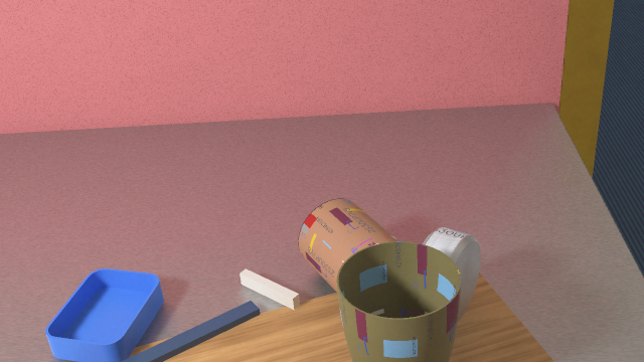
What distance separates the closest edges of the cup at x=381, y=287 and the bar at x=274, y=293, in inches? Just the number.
4.0

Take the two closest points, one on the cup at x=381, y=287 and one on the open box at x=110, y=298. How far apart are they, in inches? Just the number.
8.0

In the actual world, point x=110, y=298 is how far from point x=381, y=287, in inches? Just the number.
11.3

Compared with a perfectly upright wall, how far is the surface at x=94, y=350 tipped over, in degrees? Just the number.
0

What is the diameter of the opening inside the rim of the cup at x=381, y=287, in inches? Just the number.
3.6

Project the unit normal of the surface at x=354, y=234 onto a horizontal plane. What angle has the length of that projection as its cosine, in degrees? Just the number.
78

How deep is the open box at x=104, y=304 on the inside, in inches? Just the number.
0.9

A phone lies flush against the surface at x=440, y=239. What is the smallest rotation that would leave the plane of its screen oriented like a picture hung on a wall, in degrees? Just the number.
86

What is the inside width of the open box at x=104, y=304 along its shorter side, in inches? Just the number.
2.8

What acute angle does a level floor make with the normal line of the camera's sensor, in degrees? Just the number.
31

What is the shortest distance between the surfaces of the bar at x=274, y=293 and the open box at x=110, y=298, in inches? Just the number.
3.0

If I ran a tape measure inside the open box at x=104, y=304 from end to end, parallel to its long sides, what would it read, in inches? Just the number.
3.8

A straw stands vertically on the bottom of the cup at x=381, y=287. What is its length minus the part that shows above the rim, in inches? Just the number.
4.3

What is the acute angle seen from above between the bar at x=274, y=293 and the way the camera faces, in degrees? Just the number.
49

